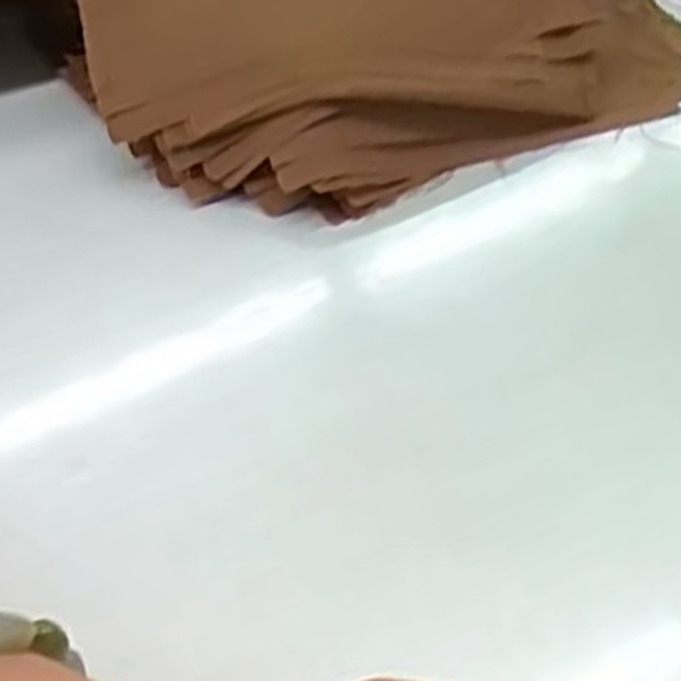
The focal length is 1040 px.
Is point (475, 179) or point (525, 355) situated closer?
point (475, 179)

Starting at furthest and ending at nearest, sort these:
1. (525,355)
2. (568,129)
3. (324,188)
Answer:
(525,355) > (568,129) > (324,188)

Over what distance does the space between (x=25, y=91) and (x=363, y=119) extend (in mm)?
186

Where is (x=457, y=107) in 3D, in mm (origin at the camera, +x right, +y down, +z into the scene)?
(51, -102, 456)

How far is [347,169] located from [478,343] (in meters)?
0.130

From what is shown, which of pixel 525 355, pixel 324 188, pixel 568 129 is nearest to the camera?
pixel 324 188

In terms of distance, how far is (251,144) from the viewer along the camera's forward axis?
0.437 m

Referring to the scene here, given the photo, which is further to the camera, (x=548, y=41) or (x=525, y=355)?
(x=525, y=355)

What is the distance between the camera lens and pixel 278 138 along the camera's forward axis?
1.422 feet

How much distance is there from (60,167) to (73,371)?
0.104 meters

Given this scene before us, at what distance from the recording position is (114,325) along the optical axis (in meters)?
0.494

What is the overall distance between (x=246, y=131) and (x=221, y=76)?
0.085 feet

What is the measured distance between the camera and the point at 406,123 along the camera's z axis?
0.447 m

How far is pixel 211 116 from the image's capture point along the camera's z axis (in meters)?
0.439

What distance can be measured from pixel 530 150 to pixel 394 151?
6.8 centimetres

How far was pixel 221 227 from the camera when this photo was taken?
0.449 m

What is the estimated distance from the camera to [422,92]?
0.450 m

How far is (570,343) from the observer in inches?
20.89

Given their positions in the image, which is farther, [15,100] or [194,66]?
[15,100]

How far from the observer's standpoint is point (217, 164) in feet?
1.446

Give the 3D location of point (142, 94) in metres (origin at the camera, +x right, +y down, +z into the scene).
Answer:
(-0.085, -0.106, 0.448)

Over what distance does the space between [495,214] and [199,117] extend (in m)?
0.137

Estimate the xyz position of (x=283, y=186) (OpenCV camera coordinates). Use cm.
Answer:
(-2.4, -6.4, 43.2)
